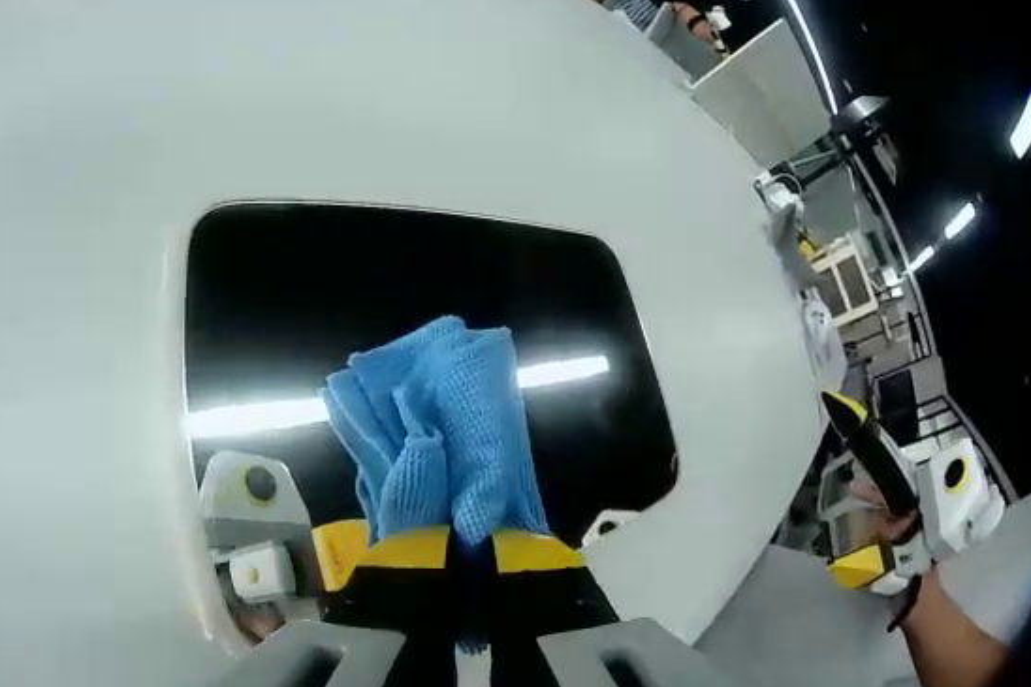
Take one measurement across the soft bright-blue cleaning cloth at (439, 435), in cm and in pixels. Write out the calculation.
Physical size ≈ 5.6 cm
Opposite edges: (348, 453), (524, 419)
Size in pixels = √((524 − 348)² + (453 − 419)²) = 179 px
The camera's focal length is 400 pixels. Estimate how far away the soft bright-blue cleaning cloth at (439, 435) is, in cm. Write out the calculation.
Depth = focal length × physical size ÷ size in pixels = 400 × 5.6 ÷ 179 = 12.5 cm
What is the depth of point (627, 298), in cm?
23.1
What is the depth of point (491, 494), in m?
0.110
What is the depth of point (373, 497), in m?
0.117
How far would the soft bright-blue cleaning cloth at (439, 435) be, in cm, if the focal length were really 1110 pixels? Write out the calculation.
Depth = focal length × physical size ÷ size in pixels = 1110 × 5.6 ÷ 179 = 34.7 cm
